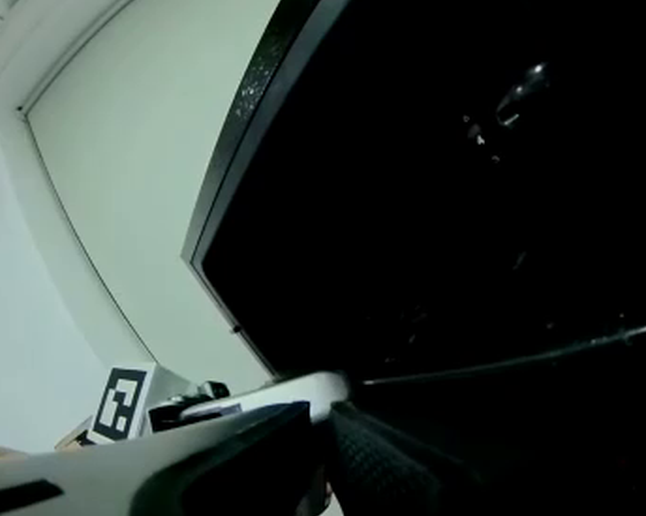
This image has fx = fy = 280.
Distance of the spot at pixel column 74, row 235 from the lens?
It's about 990 mm away.
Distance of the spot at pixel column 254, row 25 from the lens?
It's about 893 mm away.
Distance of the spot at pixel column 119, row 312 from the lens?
It's about 1006 mm away.
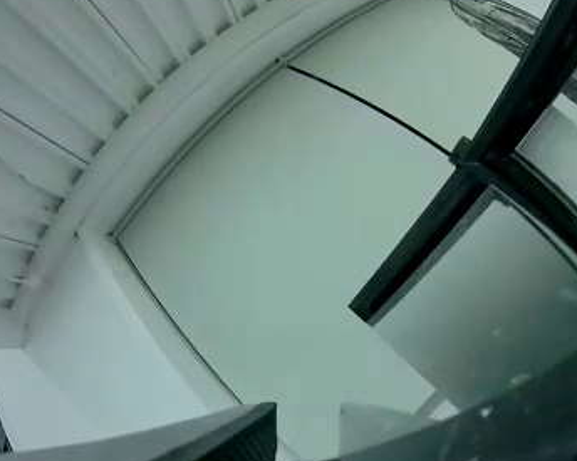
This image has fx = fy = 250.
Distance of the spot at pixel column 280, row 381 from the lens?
It's about 1048 mm away.
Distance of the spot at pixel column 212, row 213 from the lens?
It's about 1428 mm away.
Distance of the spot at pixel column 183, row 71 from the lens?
It's about 1534 mm away.
